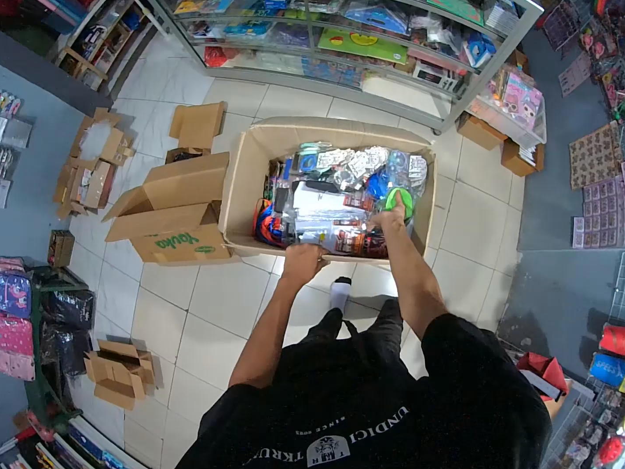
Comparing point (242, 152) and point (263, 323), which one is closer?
point (263, 323)

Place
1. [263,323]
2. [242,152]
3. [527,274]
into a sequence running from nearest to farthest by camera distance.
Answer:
[263,323]
[242,152]
[527,274]

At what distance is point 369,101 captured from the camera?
50.59 inches

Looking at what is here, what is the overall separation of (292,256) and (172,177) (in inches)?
32.80

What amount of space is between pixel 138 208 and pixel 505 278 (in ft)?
6.339

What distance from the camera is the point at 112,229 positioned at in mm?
861

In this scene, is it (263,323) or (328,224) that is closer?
(263,323)

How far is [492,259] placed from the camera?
1301mm

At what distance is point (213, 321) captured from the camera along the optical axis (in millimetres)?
1400

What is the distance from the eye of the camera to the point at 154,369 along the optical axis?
1.334m

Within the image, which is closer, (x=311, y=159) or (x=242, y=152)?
(x=242, y=152)

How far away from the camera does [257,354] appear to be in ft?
1.300

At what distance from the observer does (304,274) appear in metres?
0.540

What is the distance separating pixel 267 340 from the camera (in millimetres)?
421

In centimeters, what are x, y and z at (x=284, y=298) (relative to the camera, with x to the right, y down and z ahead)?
(-5.1, 11.9, 49.5)

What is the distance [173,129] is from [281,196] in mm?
1133

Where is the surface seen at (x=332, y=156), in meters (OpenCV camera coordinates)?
(0.055, -0.209, 0.707)

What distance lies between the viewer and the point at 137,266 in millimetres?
1421

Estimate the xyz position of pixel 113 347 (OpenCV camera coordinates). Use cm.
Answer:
(-131.4, 75.2, 132.7)

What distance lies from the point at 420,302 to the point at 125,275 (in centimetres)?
171.8

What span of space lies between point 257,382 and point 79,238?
76.31 inches

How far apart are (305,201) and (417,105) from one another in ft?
3.049

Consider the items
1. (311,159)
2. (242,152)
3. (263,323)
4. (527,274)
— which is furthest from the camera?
(527,274)
